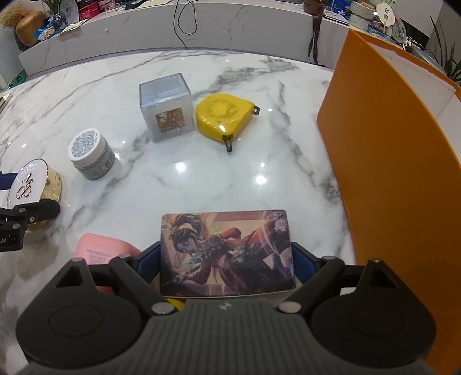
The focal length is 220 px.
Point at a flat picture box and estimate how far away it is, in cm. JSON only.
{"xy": [228, 254], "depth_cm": 12.0}
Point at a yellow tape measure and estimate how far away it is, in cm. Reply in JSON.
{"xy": [223, 117], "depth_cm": 19.0}
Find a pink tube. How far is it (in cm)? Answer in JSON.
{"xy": [99, 248], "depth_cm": 11.3}
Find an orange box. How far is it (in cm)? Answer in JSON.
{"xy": [389, 173], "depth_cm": 11.0}
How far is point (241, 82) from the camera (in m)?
0.248
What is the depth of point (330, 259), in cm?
9.1
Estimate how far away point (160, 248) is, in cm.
12.0
